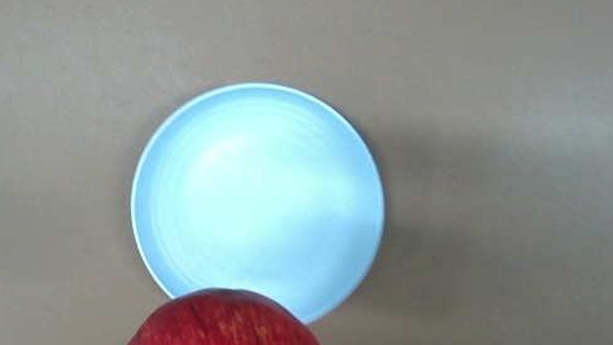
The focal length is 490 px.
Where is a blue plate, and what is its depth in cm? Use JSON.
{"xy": [256, 195], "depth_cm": 39.6}
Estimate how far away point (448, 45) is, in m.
0.37
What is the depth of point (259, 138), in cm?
38.2
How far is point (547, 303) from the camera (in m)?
0.41
